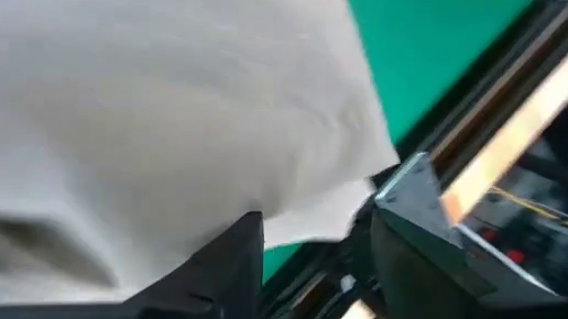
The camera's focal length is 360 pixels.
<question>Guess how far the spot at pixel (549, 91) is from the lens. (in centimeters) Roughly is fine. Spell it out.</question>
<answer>Thirty-five centimetres.</answer>
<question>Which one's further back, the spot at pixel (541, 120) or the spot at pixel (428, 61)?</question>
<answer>The spot at pixel (541, 120).</answer>
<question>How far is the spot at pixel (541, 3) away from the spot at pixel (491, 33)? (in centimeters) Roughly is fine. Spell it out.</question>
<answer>Six centimetres.</answer>
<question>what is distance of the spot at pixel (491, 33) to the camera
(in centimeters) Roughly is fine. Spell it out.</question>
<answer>Twenty-seven centimetres.</answer>
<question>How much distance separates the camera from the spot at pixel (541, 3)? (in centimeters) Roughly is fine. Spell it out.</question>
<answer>Twenty-nine centimetres.</answer>
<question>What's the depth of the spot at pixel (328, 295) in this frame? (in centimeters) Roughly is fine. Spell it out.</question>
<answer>Twenty-seven centimetres.</answer>
